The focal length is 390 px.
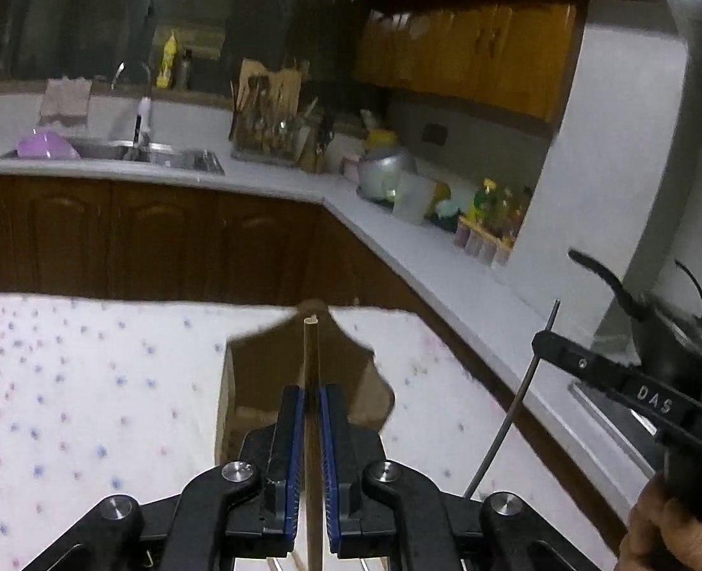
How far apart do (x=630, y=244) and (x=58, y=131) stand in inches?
79.71

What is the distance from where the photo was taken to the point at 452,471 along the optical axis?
1.481 ft

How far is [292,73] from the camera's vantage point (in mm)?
1523

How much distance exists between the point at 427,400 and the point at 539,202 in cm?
67.2

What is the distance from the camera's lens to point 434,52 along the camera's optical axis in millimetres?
1252

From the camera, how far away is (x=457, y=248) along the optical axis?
49.01 inches

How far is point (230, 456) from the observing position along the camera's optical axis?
30.9 centimetres

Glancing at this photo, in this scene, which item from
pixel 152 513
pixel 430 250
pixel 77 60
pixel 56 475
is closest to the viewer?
pixel 152 513

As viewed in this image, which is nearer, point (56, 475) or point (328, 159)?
point (56, 475)

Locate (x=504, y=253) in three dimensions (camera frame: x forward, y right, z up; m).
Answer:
(1.080, 0.445, 0.094)

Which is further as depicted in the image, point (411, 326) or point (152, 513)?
point (411, 326)

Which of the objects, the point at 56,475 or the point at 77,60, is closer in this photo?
the point at 56,475

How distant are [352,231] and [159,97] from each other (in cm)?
106.4

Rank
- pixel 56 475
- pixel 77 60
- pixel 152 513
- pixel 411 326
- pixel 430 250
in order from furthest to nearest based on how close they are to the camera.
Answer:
pixel 77 60 > pixel 430 250 > pixel 411 326 > pixel 56 475 > pixel 152 513

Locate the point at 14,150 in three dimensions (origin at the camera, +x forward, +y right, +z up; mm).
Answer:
(964, -1179, 502)

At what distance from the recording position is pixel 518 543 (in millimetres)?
54

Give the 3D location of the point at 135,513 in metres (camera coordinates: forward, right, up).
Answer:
(0.057, -0.039, -0.043)

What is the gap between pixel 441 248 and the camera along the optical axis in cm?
117.2

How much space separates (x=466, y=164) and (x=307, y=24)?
1.05 metres

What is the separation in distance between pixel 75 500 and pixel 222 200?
1.10 m

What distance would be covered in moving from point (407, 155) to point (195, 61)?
107.3cm

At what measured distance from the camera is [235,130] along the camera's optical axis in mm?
1461

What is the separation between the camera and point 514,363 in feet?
2.14
